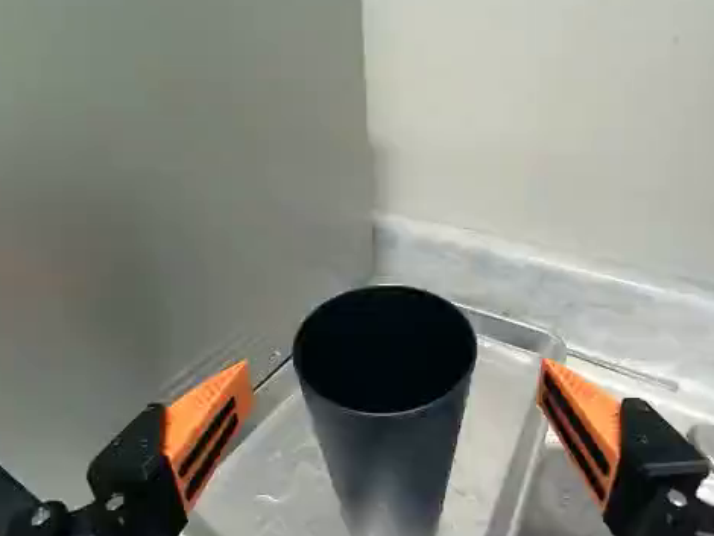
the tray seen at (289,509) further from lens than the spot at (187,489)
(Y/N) Y.
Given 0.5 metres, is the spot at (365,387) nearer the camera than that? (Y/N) Y.
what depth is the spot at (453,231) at 43.2 centimetres.
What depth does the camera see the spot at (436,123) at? 39.7 centimetres.
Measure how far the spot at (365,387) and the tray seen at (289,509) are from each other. 12.0 centimetres.
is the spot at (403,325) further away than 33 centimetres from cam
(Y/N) N.
